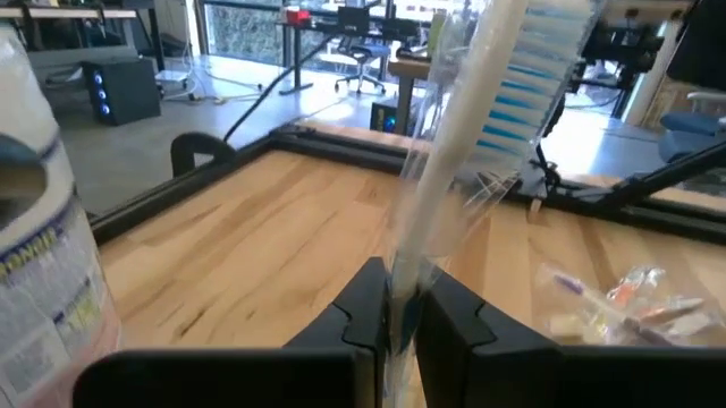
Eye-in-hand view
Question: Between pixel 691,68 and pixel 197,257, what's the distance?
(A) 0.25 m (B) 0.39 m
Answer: B

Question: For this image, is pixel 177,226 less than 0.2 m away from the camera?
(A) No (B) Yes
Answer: A

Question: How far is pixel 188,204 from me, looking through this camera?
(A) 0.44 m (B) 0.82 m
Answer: A

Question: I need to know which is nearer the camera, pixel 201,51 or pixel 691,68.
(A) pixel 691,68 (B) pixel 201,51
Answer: A

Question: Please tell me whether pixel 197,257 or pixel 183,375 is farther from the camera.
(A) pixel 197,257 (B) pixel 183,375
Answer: A

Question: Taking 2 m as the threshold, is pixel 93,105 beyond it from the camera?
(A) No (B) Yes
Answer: B

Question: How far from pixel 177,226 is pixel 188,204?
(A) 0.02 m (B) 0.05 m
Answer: B

